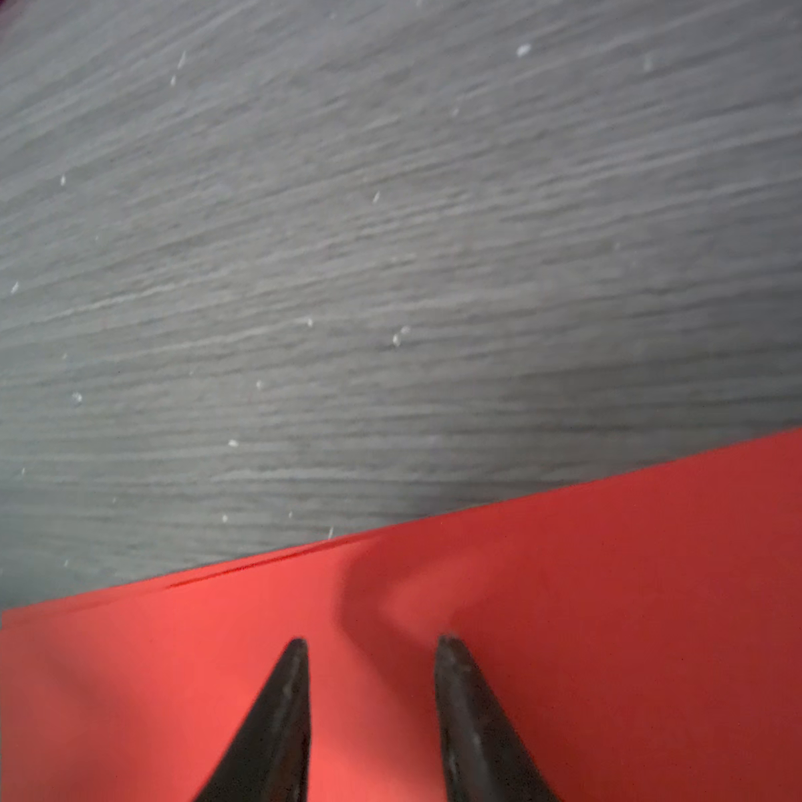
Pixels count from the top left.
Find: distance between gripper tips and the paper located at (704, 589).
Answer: 0.061 m
